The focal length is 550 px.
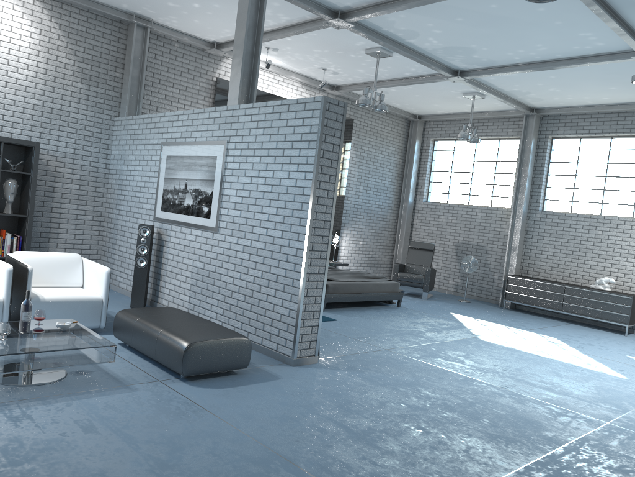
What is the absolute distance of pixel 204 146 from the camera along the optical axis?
20.9 feet

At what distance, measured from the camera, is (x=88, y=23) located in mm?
7820

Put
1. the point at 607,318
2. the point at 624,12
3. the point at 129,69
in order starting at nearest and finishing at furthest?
the point at 624,12, the point at 129,69, the point at 607,318

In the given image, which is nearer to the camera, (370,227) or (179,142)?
(179,142)

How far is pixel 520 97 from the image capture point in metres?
10.1

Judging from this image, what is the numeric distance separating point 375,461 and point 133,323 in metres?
2.59

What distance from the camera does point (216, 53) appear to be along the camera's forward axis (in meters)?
9.12

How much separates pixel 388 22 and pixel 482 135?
5.52 meters

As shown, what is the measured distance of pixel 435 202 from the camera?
12883mm

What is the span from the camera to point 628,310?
9.24m

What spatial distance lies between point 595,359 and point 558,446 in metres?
3.67

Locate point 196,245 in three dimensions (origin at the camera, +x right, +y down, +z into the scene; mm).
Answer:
(-1413, 83, 6408)

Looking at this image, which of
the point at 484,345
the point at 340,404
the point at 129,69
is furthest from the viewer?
the point at 129,69

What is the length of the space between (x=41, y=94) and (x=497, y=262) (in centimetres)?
889

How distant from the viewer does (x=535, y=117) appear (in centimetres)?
1080

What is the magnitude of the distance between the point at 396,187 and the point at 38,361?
1016 cm

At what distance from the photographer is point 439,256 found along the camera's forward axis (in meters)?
12.6

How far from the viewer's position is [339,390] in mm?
4560

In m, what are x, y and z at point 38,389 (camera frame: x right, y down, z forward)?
(-1.93, 1.04, 3.80)

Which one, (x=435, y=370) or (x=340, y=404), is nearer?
(x=340, y=404)

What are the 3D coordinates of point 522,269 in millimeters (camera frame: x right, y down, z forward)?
(4149, 634, 11133)

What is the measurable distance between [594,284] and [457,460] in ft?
25.2

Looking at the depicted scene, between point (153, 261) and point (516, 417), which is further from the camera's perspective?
point (153, 261)
